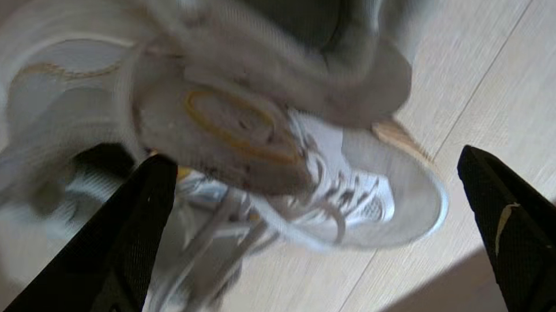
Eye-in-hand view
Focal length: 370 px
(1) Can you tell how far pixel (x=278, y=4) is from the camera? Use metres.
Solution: Around 0.216 m.
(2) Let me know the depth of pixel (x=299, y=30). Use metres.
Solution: Around 0.226 m.
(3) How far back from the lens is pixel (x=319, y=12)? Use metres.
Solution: Around 0.224 m.
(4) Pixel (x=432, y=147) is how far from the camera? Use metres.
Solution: Around 0.306 m.
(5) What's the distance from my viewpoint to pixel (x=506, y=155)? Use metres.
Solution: Around 0.326 m.
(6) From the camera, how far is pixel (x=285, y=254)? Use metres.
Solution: Around 0.342 m.
